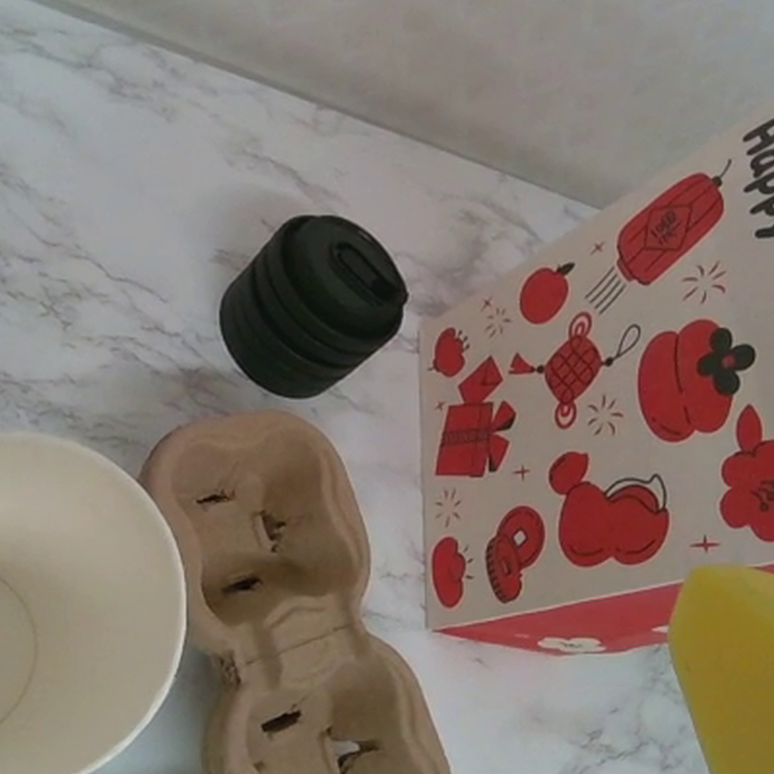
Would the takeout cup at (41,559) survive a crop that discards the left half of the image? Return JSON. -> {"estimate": "no"}
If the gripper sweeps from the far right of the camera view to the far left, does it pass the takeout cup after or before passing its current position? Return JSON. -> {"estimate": "after"}
